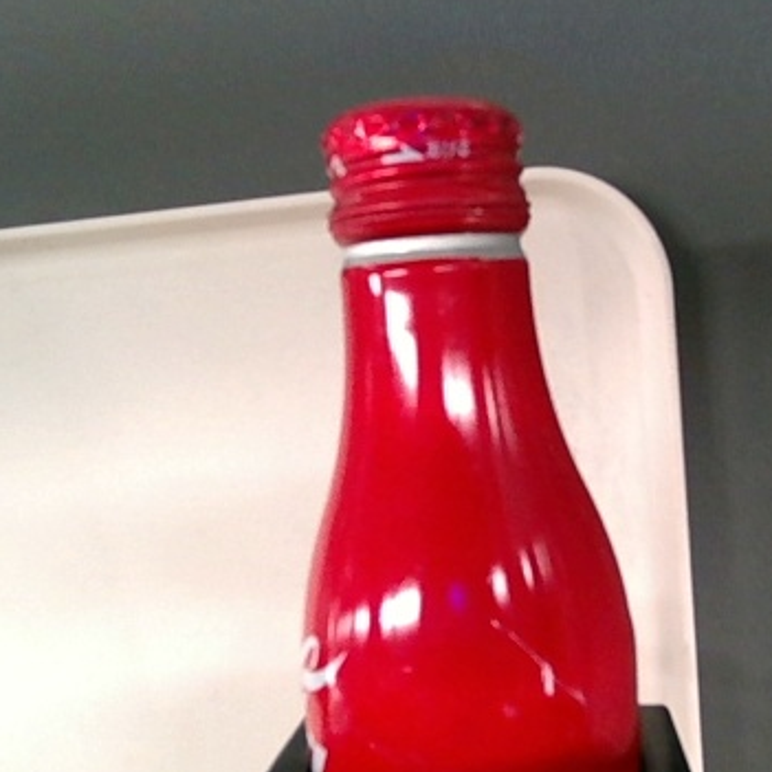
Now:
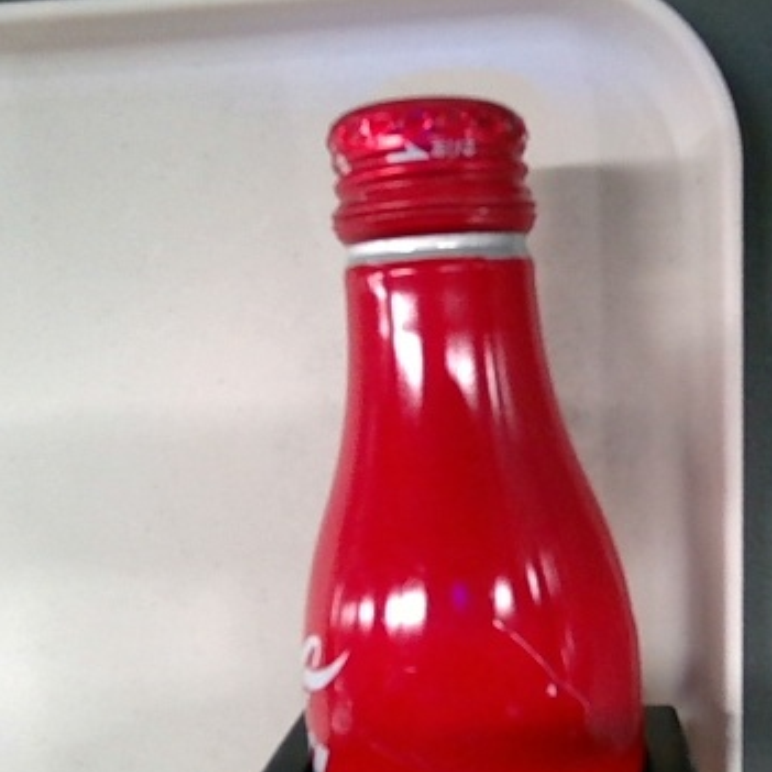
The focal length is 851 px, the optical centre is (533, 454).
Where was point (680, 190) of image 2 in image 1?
[633, 303]
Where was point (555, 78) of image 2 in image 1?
[547, 234]
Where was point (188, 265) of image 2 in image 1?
[307, 365]
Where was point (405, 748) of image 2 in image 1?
moved
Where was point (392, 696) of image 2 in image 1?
moved
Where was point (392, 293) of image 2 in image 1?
moved
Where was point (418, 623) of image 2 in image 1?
moved
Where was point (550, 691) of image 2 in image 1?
moved
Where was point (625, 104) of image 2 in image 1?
[594, 250]
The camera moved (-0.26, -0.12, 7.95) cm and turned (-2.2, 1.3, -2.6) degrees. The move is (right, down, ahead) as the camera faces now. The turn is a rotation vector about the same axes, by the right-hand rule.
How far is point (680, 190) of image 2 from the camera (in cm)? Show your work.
Same point in image 1: (633, 303)
Lens distortion: small
Without the rotation = (633, 303) rotated by (2.2, -1.3, 2.6) degrees = (622, 274)
Parallax in y = 274 - 190 = 84 px
Pixels from centre = 274 - 454 = -180 px
Depth = (focal length × move down - pixels from centre × move ahead) / parallax = (851 × (-0.12) - (-180) × 7.95) / 84 = (-102.12 - (-1431)) / 84 = 1328.88 / 84 = 15.8 cm
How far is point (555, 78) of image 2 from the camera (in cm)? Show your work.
Same point in image 1: (547, 234)
Lens distortion: small
Without the rotation = (547, 234) rotated by (2.2, -1.3, 2.6) degrees = (539, 199)
Parallax in y = 199 - 78 = 121 px
Pixels from centre = 199 - 454 = -255 px
Depth = (focal length × move down - pixels from centre × move ahead) / parallax = (851 × (-0.12) - (-255) × 7.95) / 121 = (-102.12 - (-2027.25)) / 121 = 1925.13 / 121 = 15.9 cm
